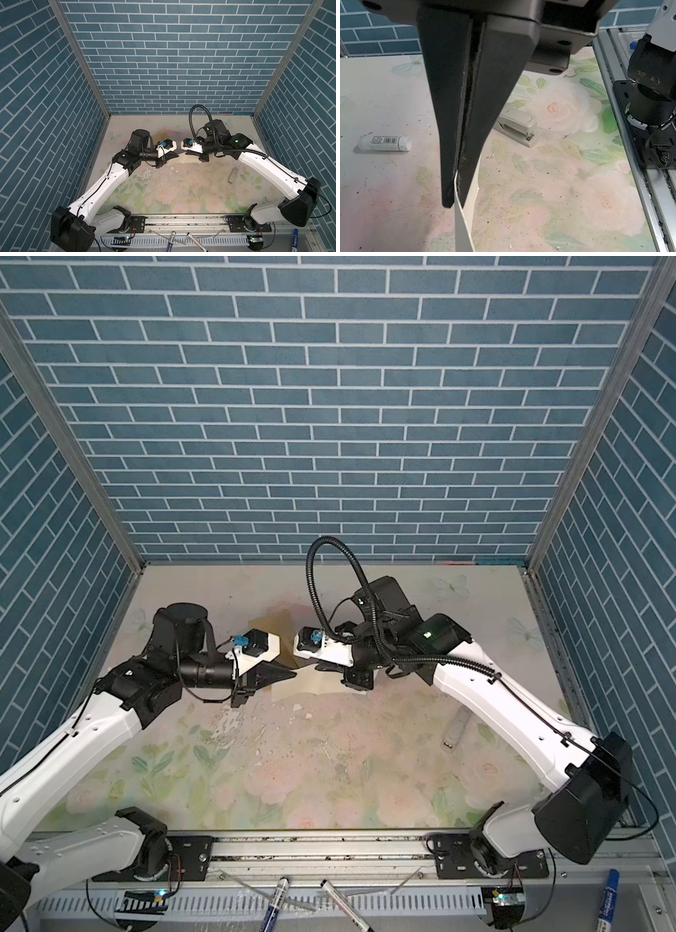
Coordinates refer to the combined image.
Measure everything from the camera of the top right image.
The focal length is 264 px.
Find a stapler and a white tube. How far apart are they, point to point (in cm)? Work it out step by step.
Stapler: pixel (518, 128), depth ≈ 46.6 cm
White tube: pixel (384, 142), depth ≈ 49.1 cm
Offset across the image ≈ 24.5 cm
Depth offset = 49.1 - 46.6 = 2.5 cm
Total distance = √(offset across the image² + depth offset²) = √(24.5² + 2.5²) = 24.6 cm
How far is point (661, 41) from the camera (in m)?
0.353
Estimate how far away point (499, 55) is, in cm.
9.9
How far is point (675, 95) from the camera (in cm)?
37.3
